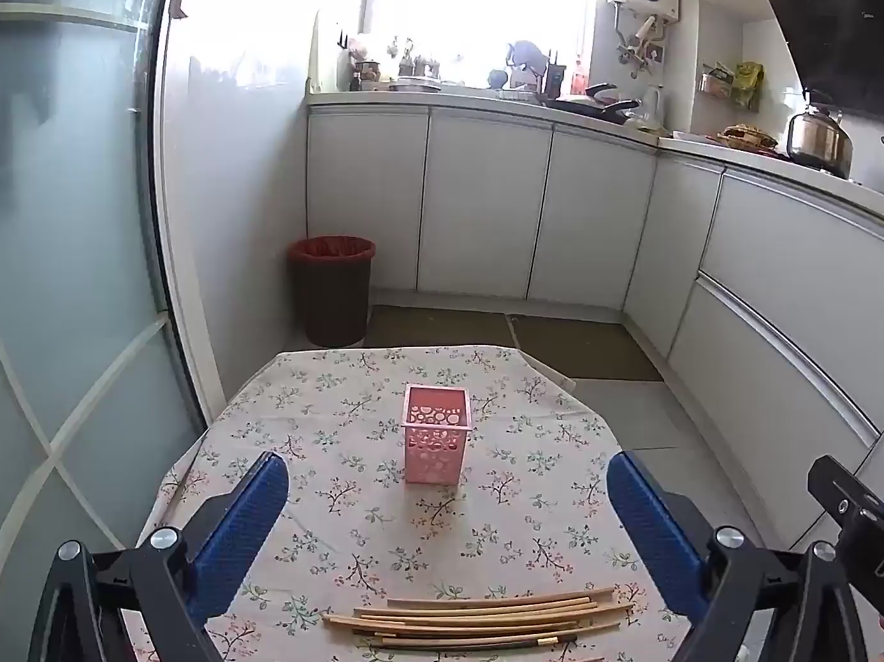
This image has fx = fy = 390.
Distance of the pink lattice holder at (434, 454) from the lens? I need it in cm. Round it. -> 44 cm
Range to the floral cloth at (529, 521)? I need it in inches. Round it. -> 17 in
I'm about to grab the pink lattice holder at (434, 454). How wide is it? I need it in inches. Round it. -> 3 in
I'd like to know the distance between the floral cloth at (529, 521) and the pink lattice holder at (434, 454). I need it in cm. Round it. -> 14 cm
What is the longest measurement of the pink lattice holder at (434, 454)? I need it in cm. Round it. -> 12 cm
